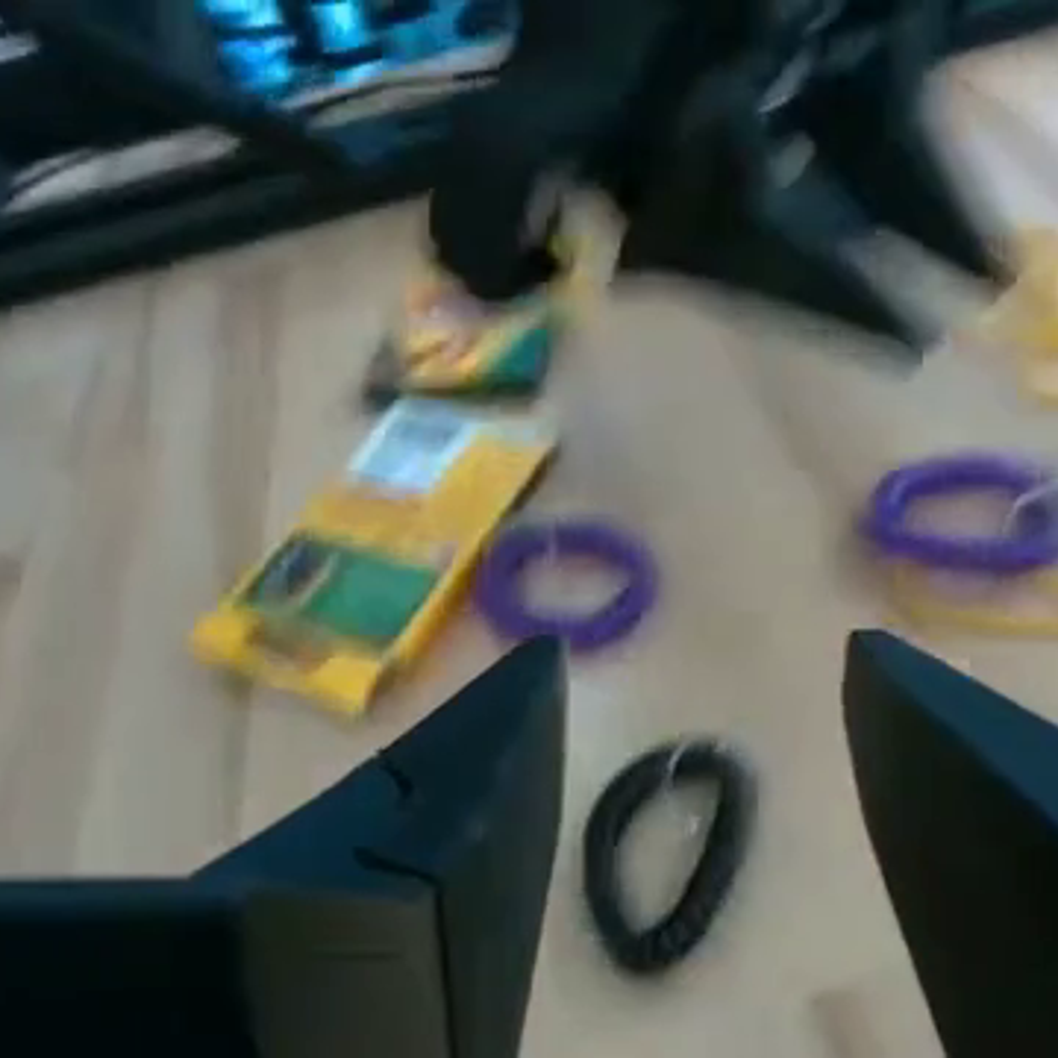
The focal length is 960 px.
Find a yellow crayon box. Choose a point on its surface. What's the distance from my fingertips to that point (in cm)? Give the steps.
Where the fingertips would meet: pixel (728, 687), depth ≈ 10.9 cm
Yellow crayon box: pixel (324, 621), depth ≈ 28.8 cm
Ahead = object depth − fingertip depth = 28.8 − 10.9 = 17.9 cm
Right of the fingertips ≈ -10.4 cm
Down from the fingertips ≈ 1.1 cm
Straight-line distance = √(ahead² + right² + down²) = √(17.9² + (-10.4)² + 1.1²) = 20.7 cm
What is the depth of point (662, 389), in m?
0.35
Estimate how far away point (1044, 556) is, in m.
0.26
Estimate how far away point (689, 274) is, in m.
0.24
